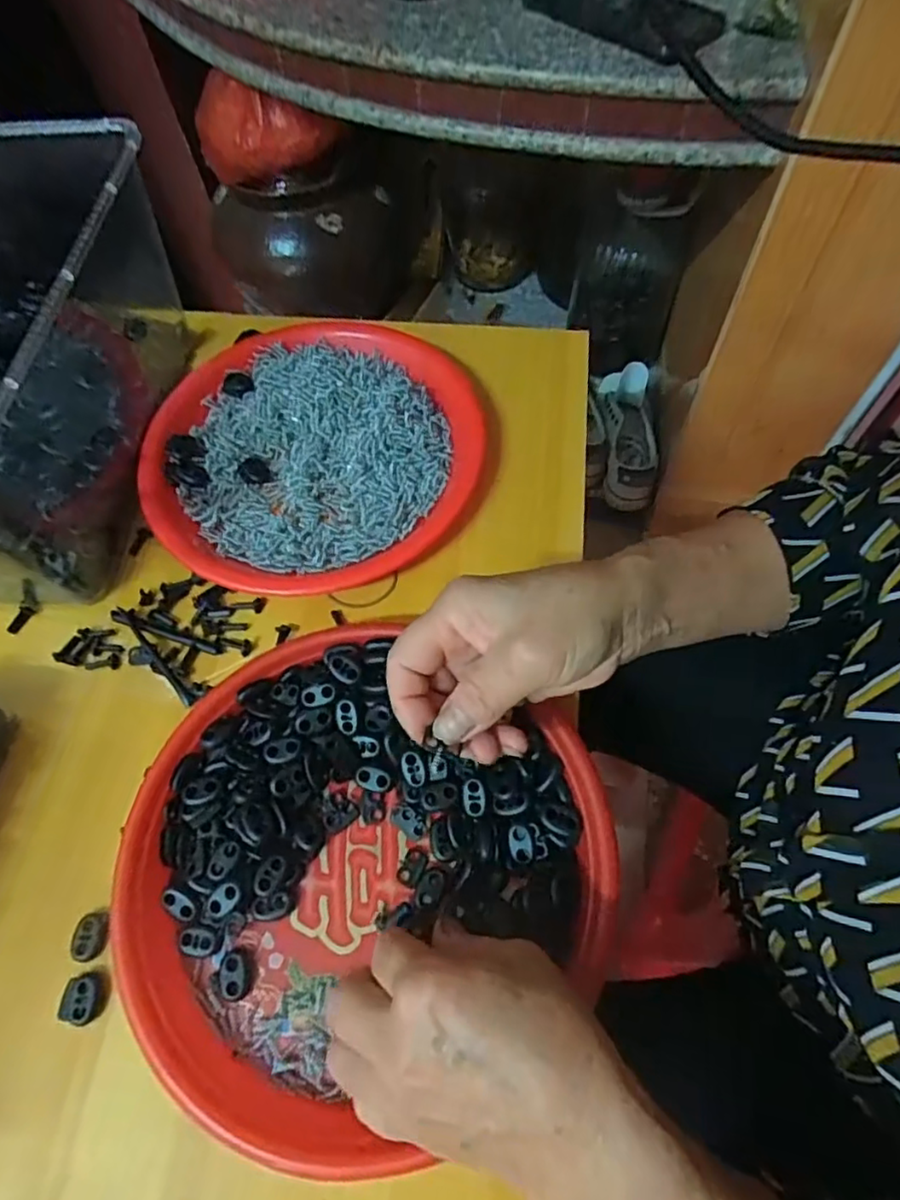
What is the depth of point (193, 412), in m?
0.410
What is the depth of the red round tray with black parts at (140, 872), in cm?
30.9
